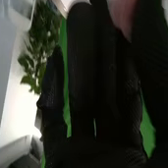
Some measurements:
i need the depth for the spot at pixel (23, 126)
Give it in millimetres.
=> 3050 mm
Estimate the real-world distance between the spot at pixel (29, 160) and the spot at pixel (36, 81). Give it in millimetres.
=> 1415 mm
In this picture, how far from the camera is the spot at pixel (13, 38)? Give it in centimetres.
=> 239.6 cm
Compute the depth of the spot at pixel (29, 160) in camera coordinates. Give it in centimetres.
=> 316.6 cm
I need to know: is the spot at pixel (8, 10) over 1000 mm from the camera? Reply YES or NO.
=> YES
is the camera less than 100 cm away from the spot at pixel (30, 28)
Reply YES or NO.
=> NO
